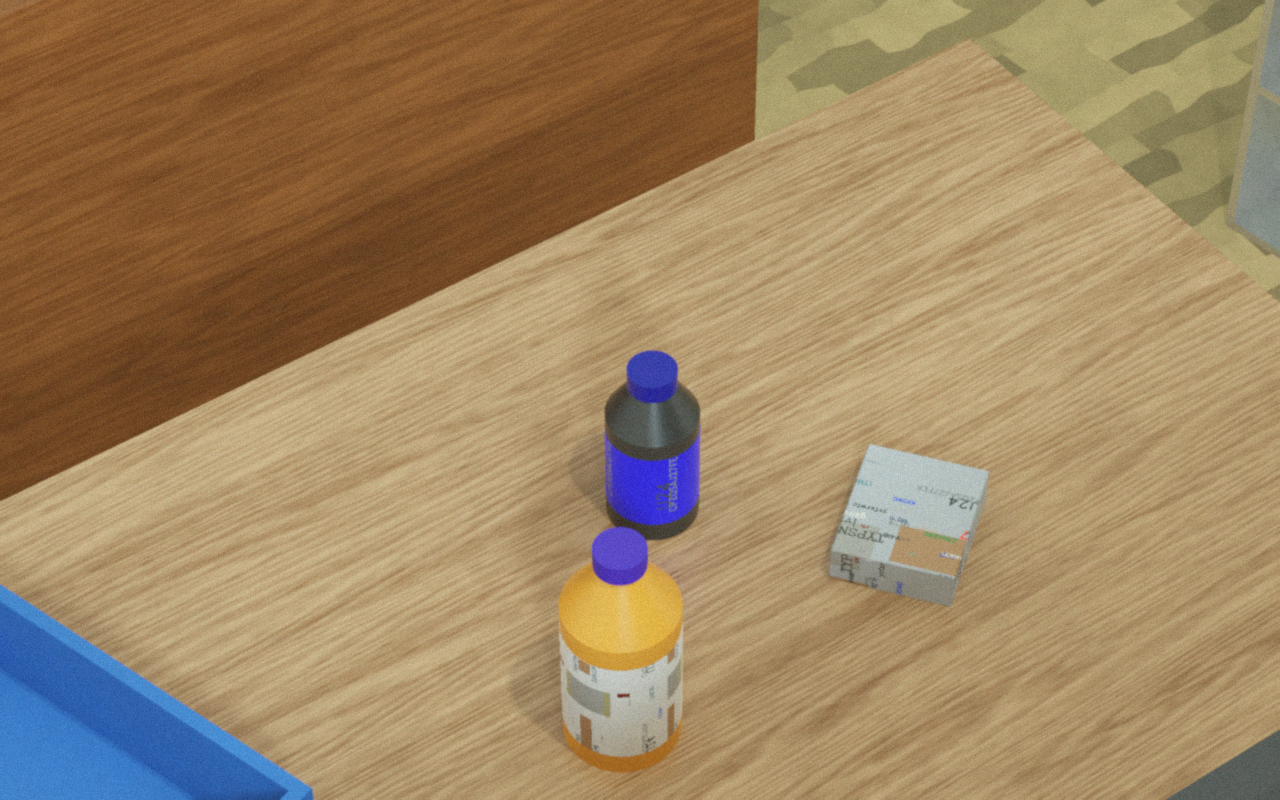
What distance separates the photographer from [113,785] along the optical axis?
1770 mm

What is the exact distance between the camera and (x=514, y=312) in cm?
202.6

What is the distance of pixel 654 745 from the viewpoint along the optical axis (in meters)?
1.77

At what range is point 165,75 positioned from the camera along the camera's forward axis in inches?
84.50

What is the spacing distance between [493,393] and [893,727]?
35.3cm

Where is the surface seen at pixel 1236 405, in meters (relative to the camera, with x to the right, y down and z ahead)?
(0.372, 0.003, 1.967)

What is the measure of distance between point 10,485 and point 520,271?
19.08 inches

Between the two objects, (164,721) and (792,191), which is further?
(792,191)

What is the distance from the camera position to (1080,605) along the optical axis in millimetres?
1858

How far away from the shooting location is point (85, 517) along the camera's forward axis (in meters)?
1.91

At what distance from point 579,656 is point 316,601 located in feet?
0.72

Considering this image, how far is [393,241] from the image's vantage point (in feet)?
7.84

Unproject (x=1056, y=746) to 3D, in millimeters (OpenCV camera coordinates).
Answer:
(236, 197, 1788)

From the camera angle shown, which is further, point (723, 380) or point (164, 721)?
point (723, 380)

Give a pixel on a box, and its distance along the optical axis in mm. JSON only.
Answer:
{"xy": [909, 525], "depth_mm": 1866}

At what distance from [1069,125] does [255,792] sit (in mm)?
776

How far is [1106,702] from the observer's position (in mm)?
1809
